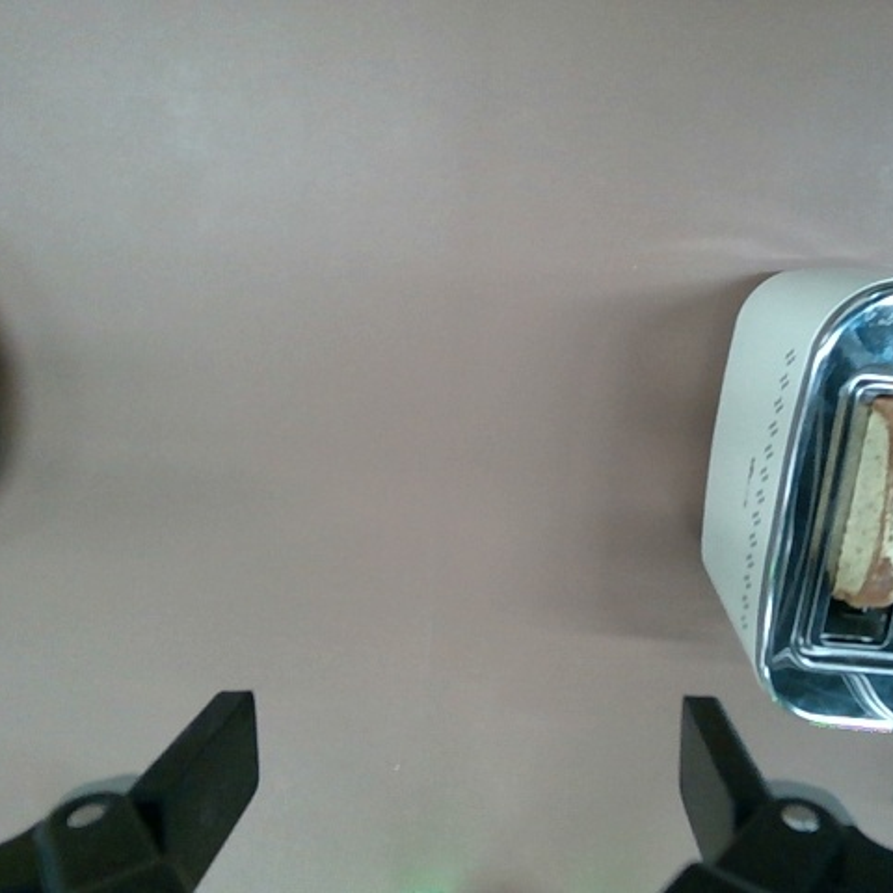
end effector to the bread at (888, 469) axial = 17 cm
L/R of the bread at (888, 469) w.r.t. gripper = right
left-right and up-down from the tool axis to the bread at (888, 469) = 18 cm to the right and 3 cm up
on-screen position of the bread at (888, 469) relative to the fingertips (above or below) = above
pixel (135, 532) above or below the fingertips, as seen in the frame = above
